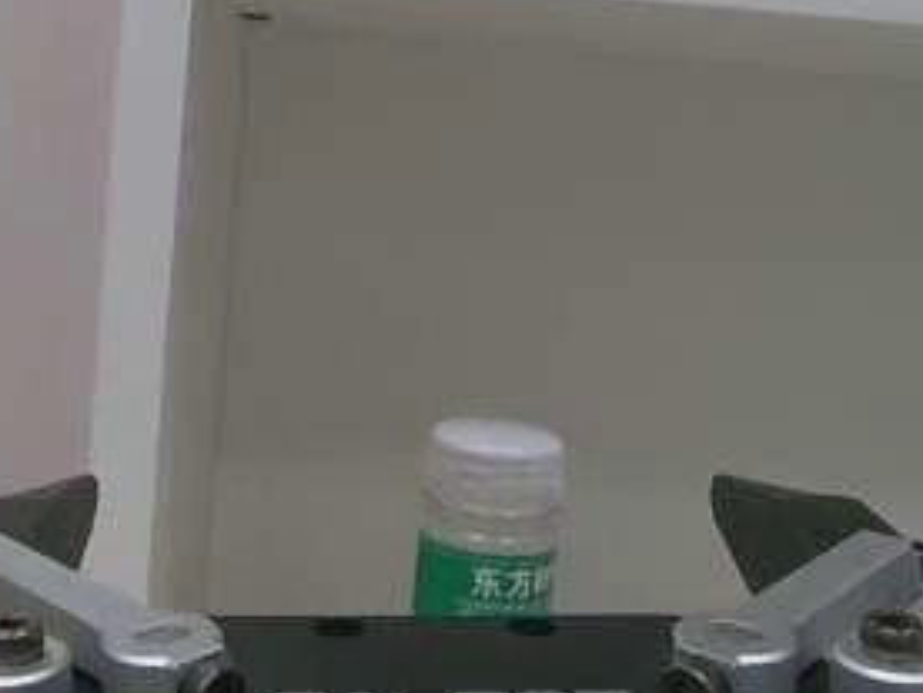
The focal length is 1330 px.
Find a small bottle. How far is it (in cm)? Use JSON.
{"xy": [493, 473], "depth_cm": 36.8}
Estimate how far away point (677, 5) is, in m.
0.344
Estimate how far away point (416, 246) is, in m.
0.581
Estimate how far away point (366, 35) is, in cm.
57.3
